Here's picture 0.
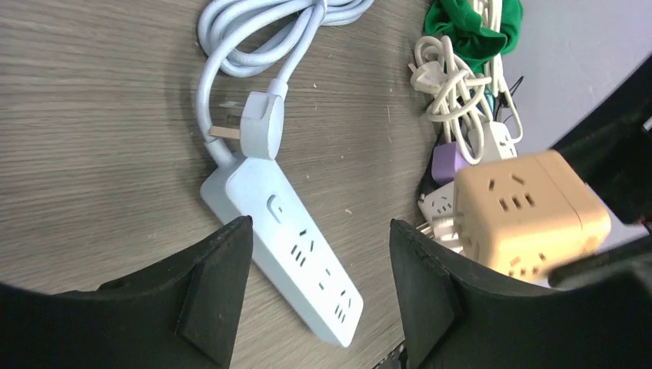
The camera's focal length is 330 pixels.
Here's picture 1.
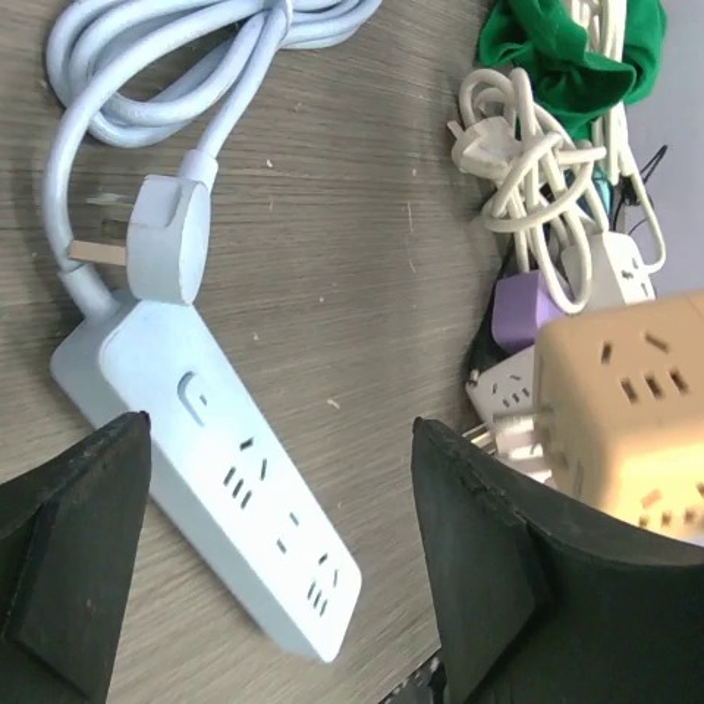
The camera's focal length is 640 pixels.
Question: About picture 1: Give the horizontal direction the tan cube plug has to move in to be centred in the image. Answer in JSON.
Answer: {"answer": "left"}

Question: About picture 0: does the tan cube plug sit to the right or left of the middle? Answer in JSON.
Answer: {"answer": "right"}

